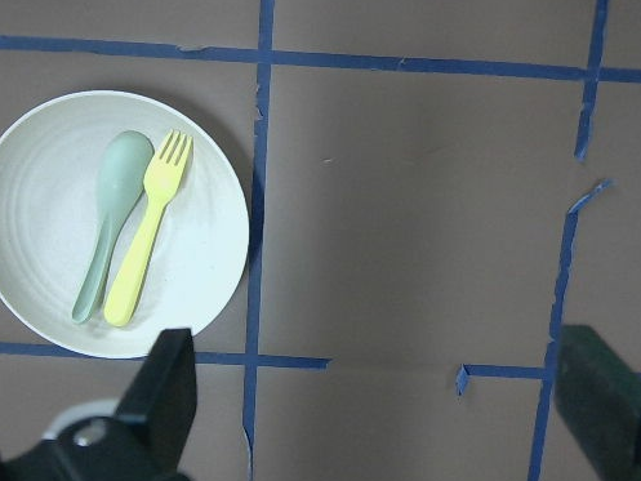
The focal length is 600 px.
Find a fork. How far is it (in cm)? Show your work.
Pixel: (163, 173)
Opposite edges: (110, 322), (179, 132)
Size in the image = sqrt((179 - 110)**2 + (322 - 132)**2) = 202 px
Real size ~ 15.5 cm
Depth = focal length * real size / size in the image = 600 * 15.5 / 202 = 46.0 cm
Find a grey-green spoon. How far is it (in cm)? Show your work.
Pixel: (127, 159)
Opposite edges: (81, 322), (134, 132)
Size in the image = sqrt((134 - 81)**2 + (322 - 132)**2) = 197 px
Real size ~ 15.1 cm
Depth = focal length * real size / size in the image = 600 * 15.1 / 197 = 46.0 cm
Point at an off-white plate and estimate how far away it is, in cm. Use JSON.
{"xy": [34, 204], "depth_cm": 45.6}
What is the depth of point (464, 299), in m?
0.47
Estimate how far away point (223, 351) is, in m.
0.48
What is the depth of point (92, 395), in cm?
49.2
